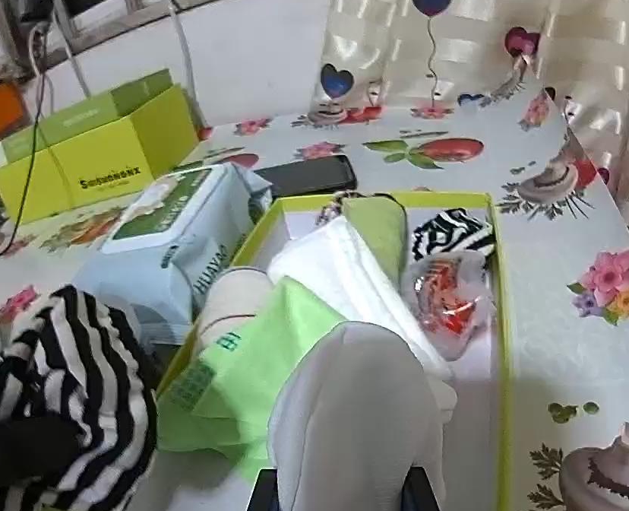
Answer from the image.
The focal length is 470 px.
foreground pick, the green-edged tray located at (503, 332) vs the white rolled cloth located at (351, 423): The white rolled cloth.
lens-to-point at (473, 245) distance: 24.2 cm.
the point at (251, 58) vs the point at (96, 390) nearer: The point at (96, 390).
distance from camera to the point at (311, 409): 10.5 cm.
